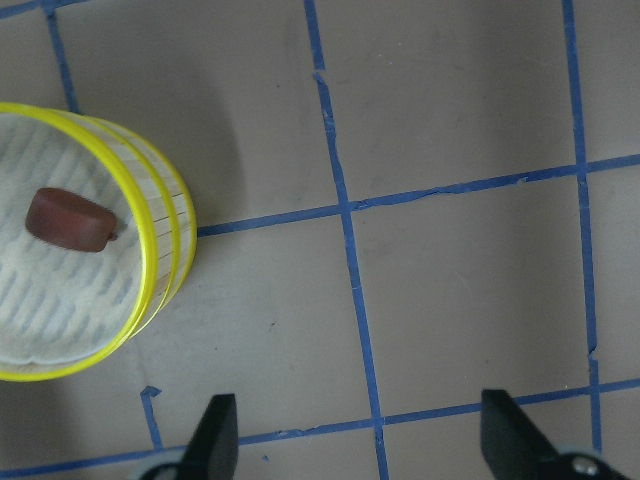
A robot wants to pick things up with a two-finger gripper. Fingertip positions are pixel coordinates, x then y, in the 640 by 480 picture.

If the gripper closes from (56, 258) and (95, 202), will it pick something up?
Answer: Yes

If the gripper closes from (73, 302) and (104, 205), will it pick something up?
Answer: No

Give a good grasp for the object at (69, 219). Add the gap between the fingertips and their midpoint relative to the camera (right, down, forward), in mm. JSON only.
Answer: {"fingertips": [[38, 267], [70, 170]], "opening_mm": 87, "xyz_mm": [-223, -14, 377]}

